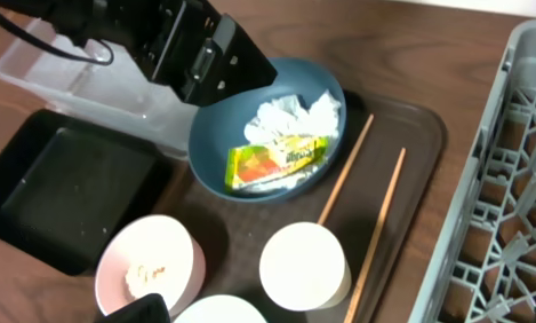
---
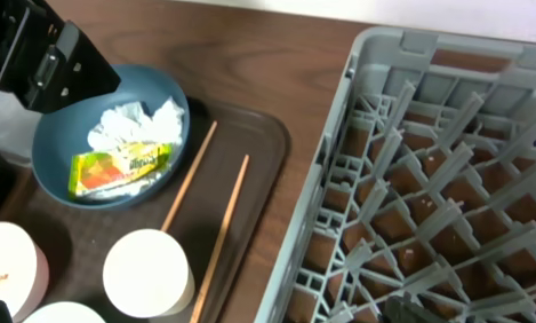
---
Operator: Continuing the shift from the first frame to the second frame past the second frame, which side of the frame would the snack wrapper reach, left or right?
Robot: left
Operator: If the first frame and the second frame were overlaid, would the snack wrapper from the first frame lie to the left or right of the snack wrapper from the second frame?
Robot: right
